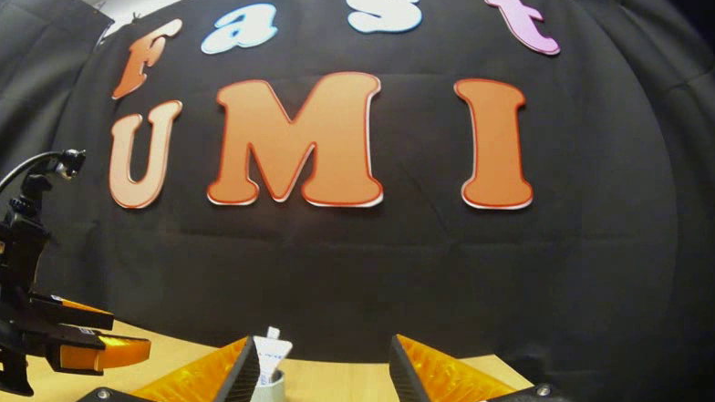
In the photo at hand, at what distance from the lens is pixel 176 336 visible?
0.527 m

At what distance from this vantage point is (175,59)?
2.044ft

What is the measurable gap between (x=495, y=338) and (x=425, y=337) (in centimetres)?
16.0

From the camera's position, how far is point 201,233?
1.788 feet

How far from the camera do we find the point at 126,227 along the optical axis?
1.854 ft

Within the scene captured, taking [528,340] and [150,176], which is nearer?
[528,340]

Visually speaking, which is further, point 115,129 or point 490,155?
point 115,129

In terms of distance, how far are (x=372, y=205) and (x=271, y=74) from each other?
1.307ft

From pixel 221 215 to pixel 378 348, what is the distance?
44.0 centimetres

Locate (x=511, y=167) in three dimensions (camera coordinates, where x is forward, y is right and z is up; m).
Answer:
(0.507, 0.299, 0.076)

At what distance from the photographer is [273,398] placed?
0.871 feet

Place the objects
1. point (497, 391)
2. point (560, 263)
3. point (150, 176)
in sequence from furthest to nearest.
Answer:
point (150, 176), point (560, 263), point (497, 391)

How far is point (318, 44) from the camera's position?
0.578m

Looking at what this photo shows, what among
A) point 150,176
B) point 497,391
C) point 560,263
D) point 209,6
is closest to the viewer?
point 497,391

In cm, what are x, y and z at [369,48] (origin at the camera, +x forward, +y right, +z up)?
(56.3, 3.7, 38.0)

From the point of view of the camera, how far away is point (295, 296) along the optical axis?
0.521m

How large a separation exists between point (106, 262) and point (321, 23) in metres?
0.917

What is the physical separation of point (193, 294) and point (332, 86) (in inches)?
23.09

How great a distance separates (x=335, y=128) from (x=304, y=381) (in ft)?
1.731

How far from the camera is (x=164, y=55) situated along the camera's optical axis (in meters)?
0.633

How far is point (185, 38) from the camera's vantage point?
636 millimetres

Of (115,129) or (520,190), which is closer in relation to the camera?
(520,190)

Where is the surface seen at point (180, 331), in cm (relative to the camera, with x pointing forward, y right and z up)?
(52.8, -40.9, -34.8)
